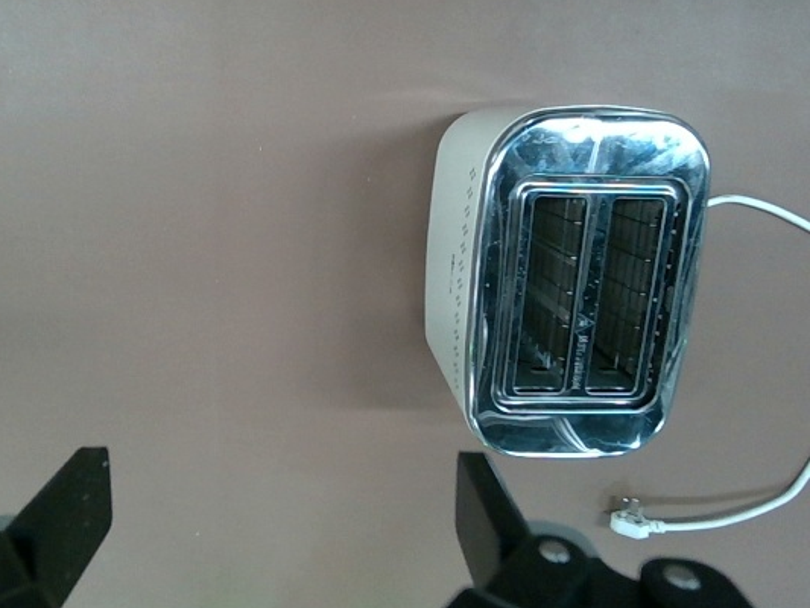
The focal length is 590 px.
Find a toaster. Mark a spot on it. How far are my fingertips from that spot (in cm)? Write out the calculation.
Where the fingertips would meet: pixel (288, 464), depth ≈ 16.4 cm
Toaster: pixel (569, 216), depth ≈ 39.2 cm
Forward = object depth − fingertip depth = 39.2 − 16.4 = 22.8 cm
Right of the fingertips ≈ 17.2 cm
Down from the fingertips ≈ -8.2 cm
Straight-line distance = √(forward² + right² + down²) = √(22.8² + 17.2² + (-8.2)²) = 29.7 cm
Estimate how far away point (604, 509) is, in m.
0.644
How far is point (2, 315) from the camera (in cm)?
57.0
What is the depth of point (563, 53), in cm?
53.0
